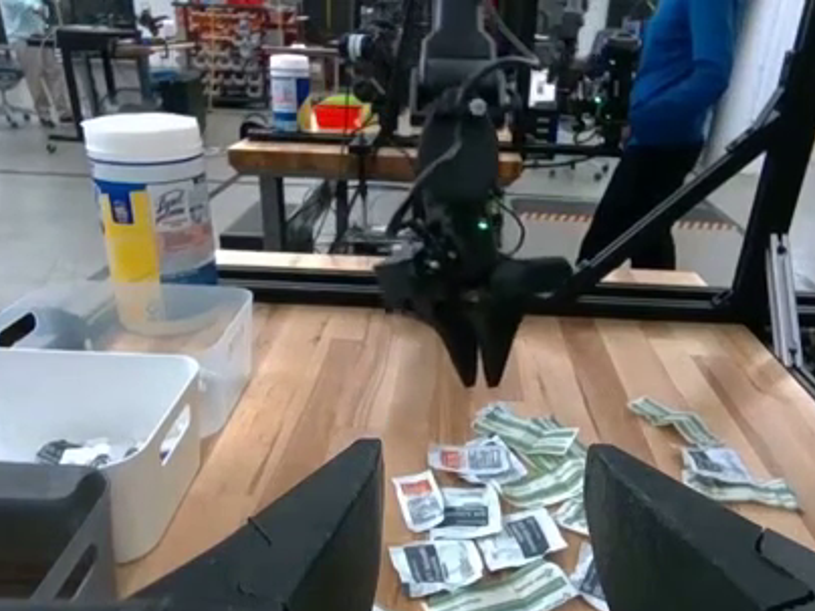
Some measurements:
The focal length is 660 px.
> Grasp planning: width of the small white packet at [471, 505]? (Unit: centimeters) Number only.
3.9
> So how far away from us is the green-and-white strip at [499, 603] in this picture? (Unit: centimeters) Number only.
38.7
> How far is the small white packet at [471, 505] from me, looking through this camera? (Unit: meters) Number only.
0.463
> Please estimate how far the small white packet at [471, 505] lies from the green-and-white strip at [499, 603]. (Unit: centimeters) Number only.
8.9
